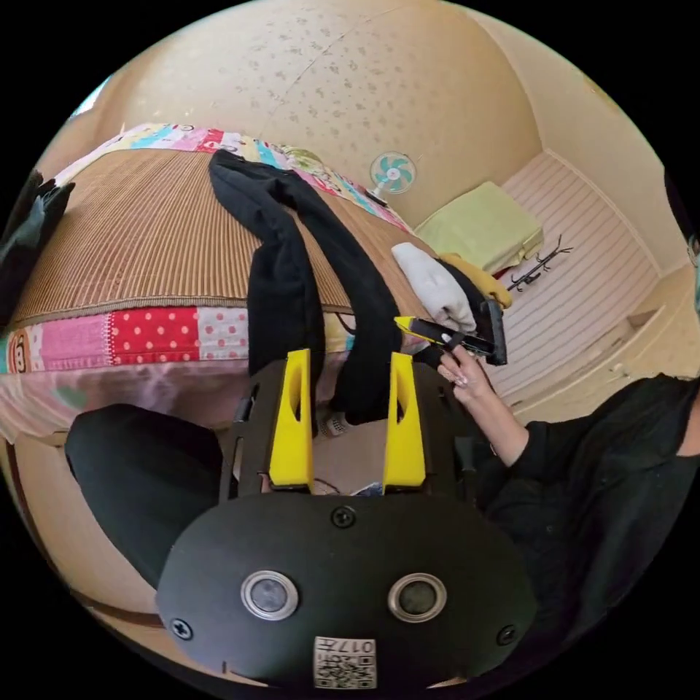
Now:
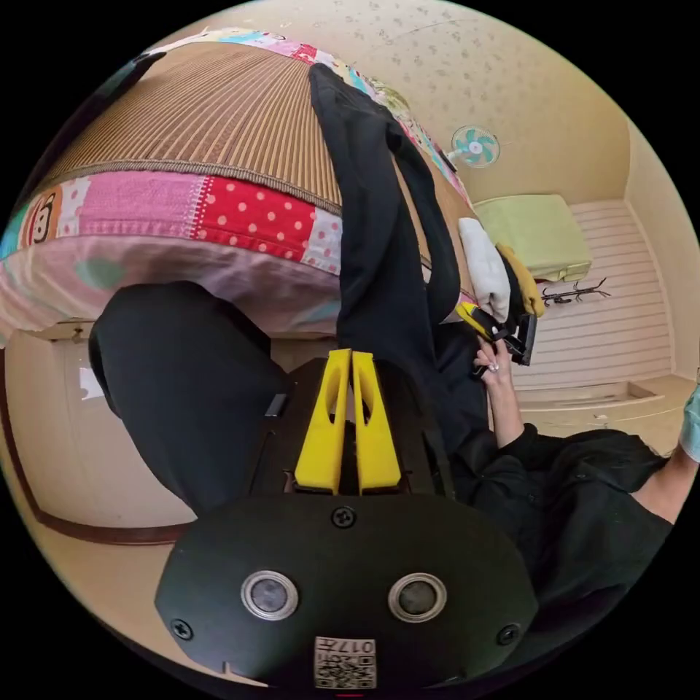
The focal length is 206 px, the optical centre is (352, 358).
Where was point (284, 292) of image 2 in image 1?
[211, 383]
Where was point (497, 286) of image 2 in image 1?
[449, 297]
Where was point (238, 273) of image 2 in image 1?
[160, 381]
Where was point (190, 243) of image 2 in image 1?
[113, 368]
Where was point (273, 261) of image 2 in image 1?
[177, 366]
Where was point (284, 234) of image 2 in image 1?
[175, 341]
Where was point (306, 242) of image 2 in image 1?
[197, 341]
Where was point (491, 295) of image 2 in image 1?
[446, 309]
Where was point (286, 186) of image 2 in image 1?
[167, 299]
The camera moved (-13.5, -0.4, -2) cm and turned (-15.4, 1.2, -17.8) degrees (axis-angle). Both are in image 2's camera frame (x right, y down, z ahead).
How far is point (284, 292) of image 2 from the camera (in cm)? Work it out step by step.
Match in image 1: (211, 383)
Lens distortion: too large to triangulate
Depth: about 31.0 cm
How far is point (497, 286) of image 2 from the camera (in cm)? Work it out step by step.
Match in image 1: (449, 297)
Lens distortion: too large to triangulate
Depth: about 61.5 cm
